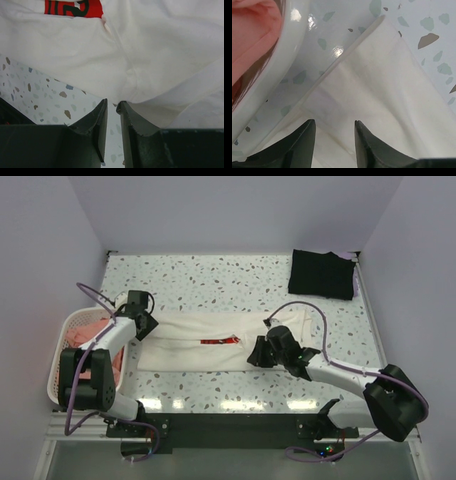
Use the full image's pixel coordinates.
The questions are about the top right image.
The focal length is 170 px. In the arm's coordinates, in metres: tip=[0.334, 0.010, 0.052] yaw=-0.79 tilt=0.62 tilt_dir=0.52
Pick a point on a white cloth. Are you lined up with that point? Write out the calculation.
White cloth: pixel (394, 89)
Going straight down, the gripper lands at: (329, 109)
Error right in the image: about 0.070 m
Error up in the image: about 0.021 m
Image right, in the arm's axes = (cos(yaw), sin(yaw)) = (cos(-0.79), sin(-0.79)) = (0.704, -0.710)
Image up, in the arm's axes = (-sin(yaw), cos(yaw)) = (0.710, 0.704)
Move = error right * image right + error up * image up = 0.070 * (0.704, -0.710) + 0.021 * (0.710, 0.704) = (0.064, -0.035) m
Target = tip + move = (0.334, 0.010) + (0.064, -0.035) = (0.398, -0.025) m
Distance to move = sqrt(0.064^2 + (-0.035)^2) = 0.073 m
Lined up (within 0.02 m)? 0.073 >= 0.02, so no
